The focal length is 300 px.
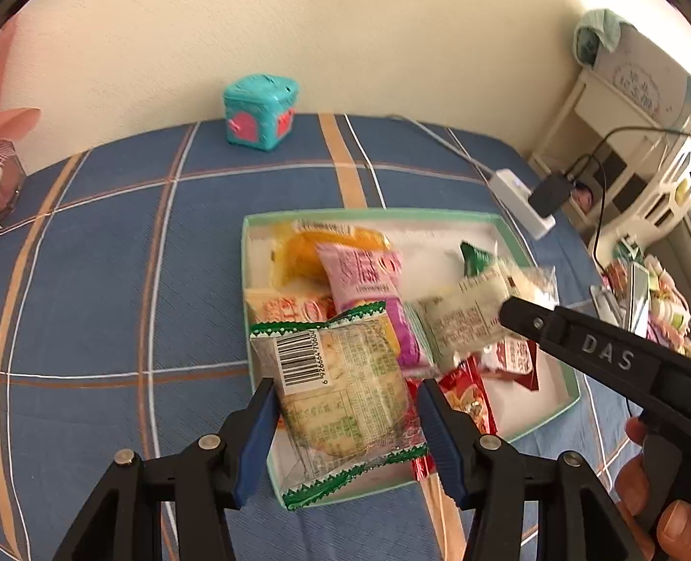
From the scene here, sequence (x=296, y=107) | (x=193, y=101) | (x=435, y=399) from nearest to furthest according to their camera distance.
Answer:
(x=435, y=399) < (x=193, y=101) < (x=296, y=107)

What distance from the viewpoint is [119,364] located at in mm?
186

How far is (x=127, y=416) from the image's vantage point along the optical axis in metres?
0.17

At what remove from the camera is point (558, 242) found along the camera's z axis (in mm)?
380

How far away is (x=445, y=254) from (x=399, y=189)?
9.9 cm

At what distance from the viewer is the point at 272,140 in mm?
343

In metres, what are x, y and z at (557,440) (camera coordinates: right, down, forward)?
(0.213, 0.153, 0.211)

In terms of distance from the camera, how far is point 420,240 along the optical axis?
309 mm

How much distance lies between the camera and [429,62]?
0.38 m

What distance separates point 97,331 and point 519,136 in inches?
30.80

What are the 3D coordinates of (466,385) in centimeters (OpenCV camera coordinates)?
(8.6, 7.3, 18.9)

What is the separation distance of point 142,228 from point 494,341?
13.26 inches

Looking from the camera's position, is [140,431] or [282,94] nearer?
[140,431]

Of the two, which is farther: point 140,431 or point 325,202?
point 325,202

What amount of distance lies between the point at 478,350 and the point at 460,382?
2.7 cm

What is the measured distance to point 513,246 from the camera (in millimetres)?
310

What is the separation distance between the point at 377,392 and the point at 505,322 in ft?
0.30

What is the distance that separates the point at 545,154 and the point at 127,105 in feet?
2.68

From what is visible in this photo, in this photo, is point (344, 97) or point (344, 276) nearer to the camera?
point (344, 276)

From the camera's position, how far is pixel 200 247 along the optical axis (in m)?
0.26

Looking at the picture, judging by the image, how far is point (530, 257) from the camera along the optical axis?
1.117 ft

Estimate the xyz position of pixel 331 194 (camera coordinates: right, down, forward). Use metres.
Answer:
(-0.015, -0.095, 0.319)

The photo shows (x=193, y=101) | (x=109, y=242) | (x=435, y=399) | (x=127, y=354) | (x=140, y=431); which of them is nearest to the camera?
(x=435, y=399)
